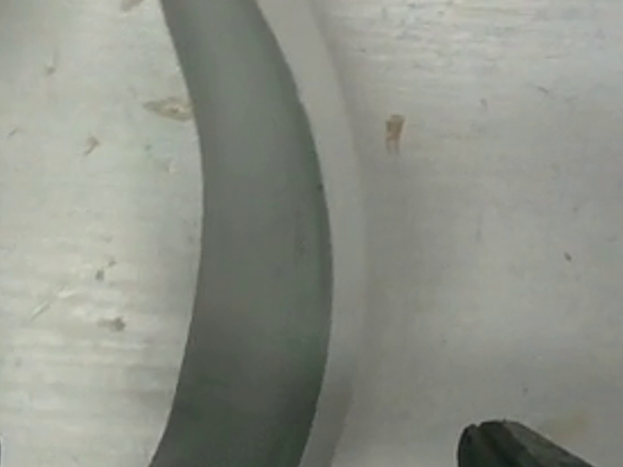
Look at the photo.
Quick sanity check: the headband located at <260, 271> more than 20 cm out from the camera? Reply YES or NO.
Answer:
NO
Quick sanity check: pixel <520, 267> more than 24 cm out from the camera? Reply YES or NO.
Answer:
NO
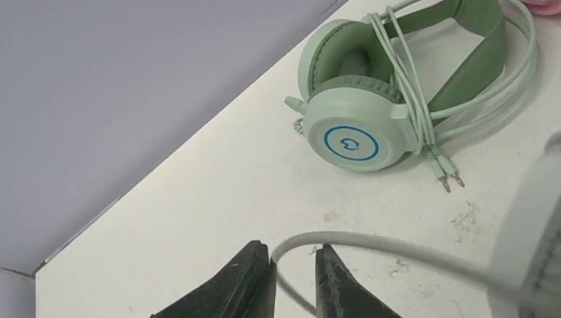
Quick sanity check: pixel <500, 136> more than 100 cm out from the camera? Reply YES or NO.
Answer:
NO
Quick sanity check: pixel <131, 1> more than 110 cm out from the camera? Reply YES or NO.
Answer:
NO
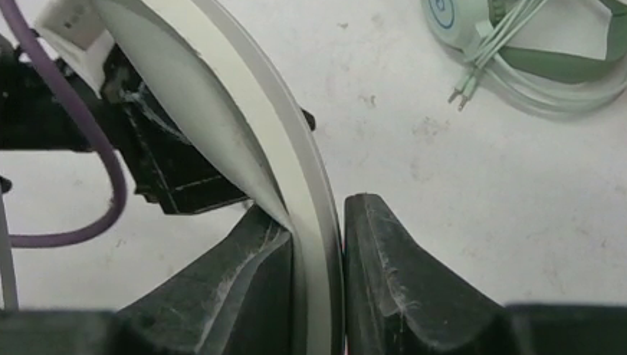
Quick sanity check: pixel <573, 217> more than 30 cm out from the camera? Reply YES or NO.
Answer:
YES
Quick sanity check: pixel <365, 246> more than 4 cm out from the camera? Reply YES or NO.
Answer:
YES
